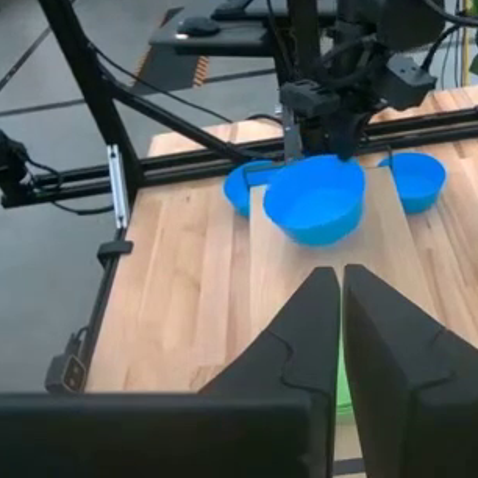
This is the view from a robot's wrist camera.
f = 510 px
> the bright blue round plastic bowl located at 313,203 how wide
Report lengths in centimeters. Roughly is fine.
12cm.
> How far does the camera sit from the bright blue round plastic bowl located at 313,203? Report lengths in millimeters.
630mm.
